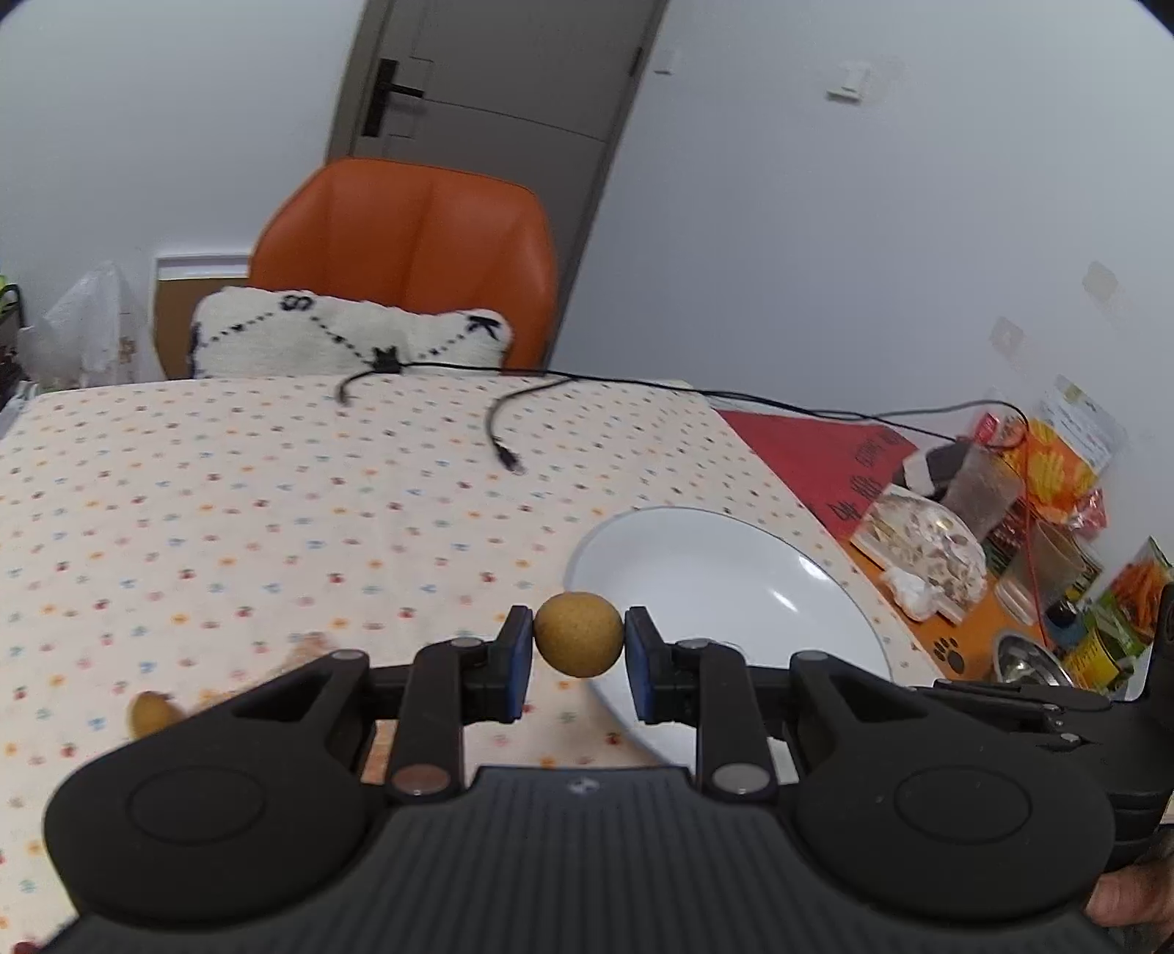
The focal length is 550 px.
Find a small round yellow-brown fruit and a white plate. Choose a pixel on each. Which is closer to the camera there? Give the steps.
Small round yellow-brown fruit: pixel (577, 627), depth ~ 14.2 cm
White plate: pixel (706, 574), depth ~ 34.4 cm
Compare the depths: 14.2 < 34.4
Closer to the camera: small round yellow-brown fruit
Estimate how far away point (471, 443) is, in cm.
41.3
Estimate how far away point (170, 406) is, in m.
0.334
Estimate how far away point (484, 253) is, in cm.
75.1
